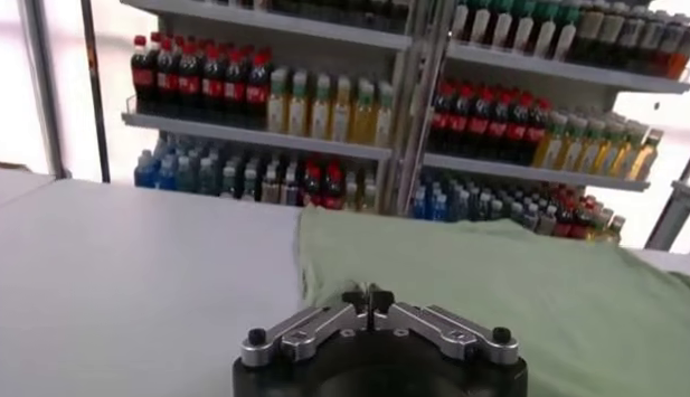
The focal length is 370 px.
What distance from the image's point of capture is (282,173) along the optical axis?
133.1cm

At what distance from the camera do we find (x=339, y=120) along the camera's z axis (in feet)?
4.015

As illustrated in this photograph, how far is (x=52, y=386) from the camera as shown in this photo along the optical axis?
0.252 m

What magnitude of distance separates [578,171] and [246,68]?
1212 mm

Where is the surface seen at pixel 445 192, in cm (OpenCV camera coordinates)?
(39.1, -2.1, 143.5)

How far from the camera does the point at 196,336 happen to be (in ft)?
1.022

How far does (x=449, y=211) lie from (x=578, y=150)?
496mm

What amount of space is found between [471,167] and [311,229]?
0.927 meters

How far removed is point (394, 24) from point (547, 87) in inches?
31.46

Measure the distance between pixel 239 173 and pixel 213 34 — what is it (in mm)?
558

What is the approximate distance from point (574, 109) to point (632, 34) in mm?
341

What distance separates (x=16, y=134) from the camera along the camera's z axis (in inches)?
71.89

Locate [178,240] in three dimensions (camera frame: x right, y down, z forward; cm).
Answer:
(-19.9, 5.1, 43.7)

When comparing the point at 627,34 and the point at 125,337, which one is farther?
the point at 627,34

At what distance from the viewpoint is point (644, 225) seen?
6.871 ft

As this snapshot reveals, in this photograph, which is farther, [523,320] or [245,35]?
[245,35]

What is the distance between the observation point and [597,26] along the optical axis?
1.182 meters

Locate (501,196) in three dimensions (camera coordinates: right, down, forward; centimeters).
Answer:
(61.4, -0.8, 144.3)

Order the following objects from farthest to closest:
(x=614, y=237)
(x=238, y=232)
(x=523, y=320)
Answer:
(x=614, y=237) → (x=238, y=232) → (x=523, y=320)

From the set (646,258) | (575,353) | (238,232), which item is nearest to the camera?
(575,353)

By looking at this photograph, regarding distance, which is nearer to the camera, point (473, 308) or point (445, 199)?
point (473, 308)

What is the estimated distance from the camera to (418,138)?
1.156m

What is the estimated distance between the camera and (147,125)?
3.934 ft
